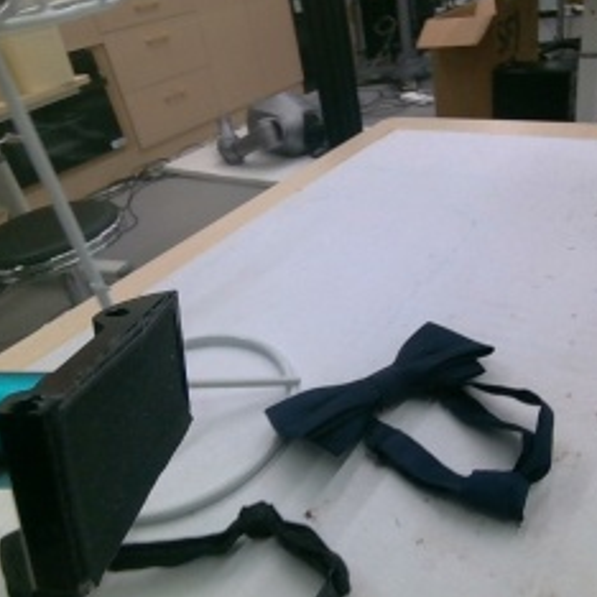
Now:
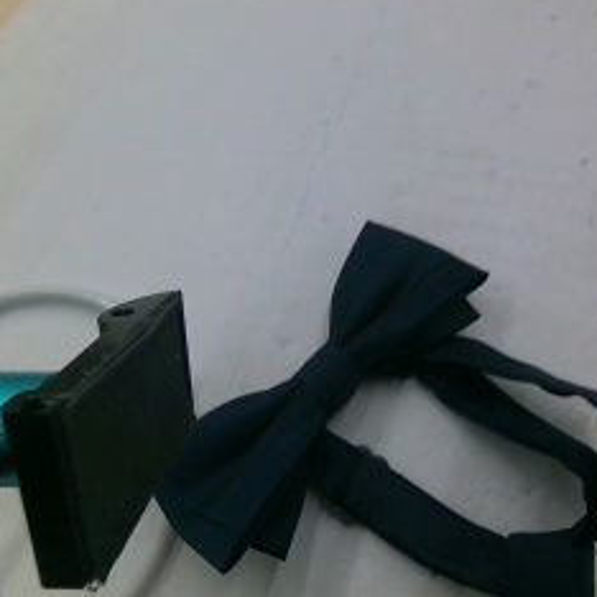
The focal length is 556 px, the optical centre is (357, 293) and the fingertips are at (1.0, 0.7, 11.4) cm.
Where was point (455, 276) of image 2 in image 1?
[472, 346]
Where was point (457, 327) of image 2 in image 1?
[470, 375]
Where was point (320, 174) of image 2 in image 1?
[407, 304]
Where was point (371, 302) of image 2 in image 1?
[420, 352]
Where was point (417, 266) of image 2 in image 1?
[452, 341]
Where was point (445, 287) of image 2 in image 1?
[465, 349]
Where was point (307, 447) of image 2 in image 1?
[358, 407]
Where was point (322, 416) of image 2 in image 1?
[374, 397]
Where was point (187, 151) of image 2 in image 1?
[333, 287]
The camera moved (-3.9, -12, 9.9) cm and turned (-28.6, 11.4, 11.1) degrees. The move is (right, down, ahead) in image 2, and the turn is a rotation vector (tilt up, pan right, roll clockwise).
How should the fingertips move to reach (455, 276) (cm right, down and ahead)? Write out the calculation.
Same point in image 1: (472, 346)
Lens distortion: small
With the camera's turn undone = (472, 346) rotated by (28.6, -11.4, -11.1) degrees = (343, 44)
Parallax in y = 44 − 276 = -232 px
Pixels from centre = 44 − 293 = -249 px
Depth = (focal length × move down − pixels from centre × move ahead) / parallax = (556 × (-12) − (-249) × 9.9) / (-232) = (-6672 − (-2465.1)) / (-232) = -4206.9 / (-232) = 18.1 cm
Right of the camera = (x − centre x) × depth / focal length = (455 − 357) × 18.1 / 556 = 3.2 cm
Down from the camera = (y − centre y) × depth / focal length = (276 − 293) × 18.1 / 556 = -0.6 cm
From the fingertips = (right, down, depth) − fingertips = (3.2, -0.6, 18.1) − (1.0, 0.7, 11.4) = (2.2, -1.3, 6.7) cm
Between the fingers? no
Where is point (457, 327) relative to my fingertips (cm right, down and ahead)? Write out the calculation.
Same point in image 1: (470, 375)
Lens distortion: small
With the camera's turn undone = (470, 375) rotated by (28.6, -11.4, -11.1) degrees = (346, 77)
Parallax in y = 77 − 327 = -250 px
Pixels from centre = 77 − 293 = -216 px
Depth = (focal length × move down − pixels from centre × move ahead) / parallax = (556 × (-12) − (-216) × 9.9) / (-250) = (-6672 − (-2138.4)) / (-250) = -4533.6 / (-250) = 18.1 cm
Right of the camera = (x − centre x) × depth / focal length = (457 − 357) × 18.1 / 556 = 3.3 cm
Down from the camera = (y − centre y) × depth / focal length = (327 − 293) × 18.1 / 556 = 1.1 cm
From the fingertips = (right, down, depth) − fingertips = (3.3, 1.1, 18.1) − (1.0, 0.7, 11.4) = (2.3, 0.4, 6.7) cm
Between the fingers? no
